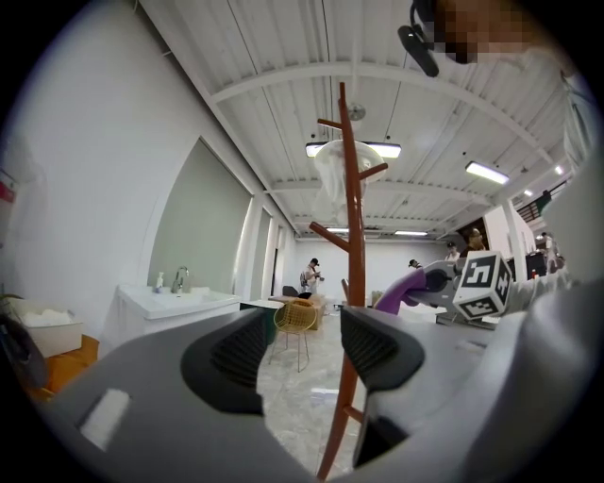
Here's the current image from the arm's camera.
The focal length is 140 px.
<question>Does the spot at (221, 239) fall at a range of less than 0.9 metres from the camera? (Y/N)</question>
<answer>N</answer>
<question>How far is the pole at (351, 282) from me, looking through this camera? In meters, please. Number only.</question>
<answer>0.24</answer>
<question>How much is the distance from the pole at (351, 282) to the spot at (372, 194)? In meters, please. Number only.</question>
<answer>3.08</answer>
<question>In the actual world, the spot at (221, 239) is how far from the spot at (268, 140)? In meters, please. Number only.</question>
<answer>1.54</answer>
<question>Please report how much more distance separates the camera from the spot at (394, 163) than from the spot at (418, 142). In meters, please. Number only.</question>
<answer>0.48</answer>
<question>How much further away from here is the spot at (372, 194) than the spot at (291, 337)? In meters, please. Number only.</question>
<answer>0.70</answer>
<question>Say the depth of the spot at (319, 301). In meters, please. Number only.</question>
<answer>2.96</answer>
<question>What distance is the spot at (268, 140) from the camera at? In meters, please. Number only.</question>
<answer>1.73</answer>
